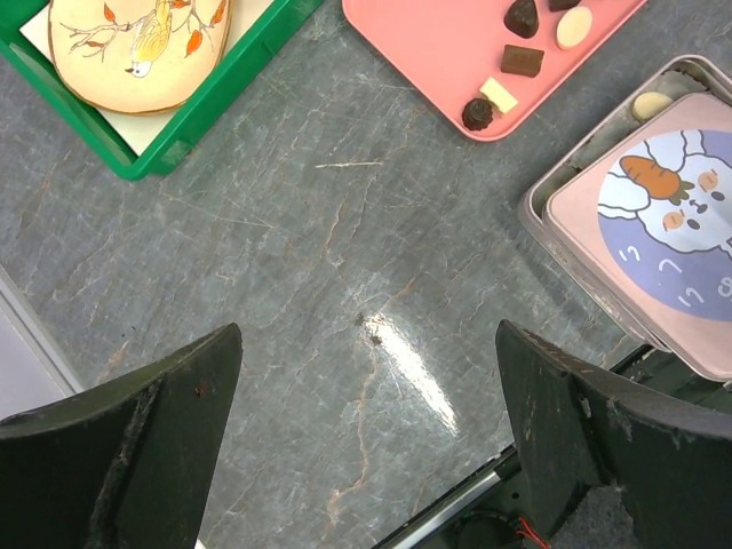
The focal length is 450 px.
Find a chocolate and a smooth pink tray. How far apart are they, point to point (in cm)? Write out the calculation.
Chocolate: pixel (519, 60), depth ≈ 40.9 cm
Smooth pink tray: pixel (446, 45), depth ≈ 43.2 cm
Difference across the image ≈ 6.8 cm
Depth difference = 43.2 - 40.9 = 2.3 cm
Total distance = sqrt(difference across the image^2 + depth difference^2) = sqrt(6.8^2 + 2.3^2) = 7.2 cm
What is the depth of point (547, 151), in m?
0.423
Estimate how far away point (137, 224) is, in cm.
48.1
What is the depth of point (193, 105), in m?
0.406
